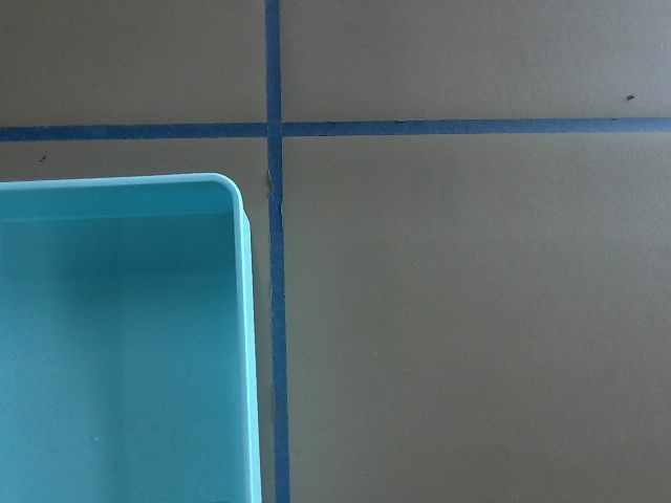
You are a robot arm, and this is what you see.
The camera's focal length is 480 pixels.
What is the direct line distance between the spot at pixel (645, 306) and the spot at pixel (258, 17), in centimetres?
35.0 cm

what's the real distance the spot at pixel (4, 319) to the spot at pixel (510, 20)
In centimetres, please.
41.4 cm

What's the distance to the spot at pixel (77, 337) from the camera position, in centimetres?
33.4 cm

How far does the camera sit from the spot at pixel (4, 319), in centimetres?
33.2 cm

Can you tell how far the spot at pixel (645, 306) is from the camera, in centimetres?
35.6 cm

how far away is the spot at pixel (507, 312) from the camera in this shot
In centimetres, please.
35.1 cm

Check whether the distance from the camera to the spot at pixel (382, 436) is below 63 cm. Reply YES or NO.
YES

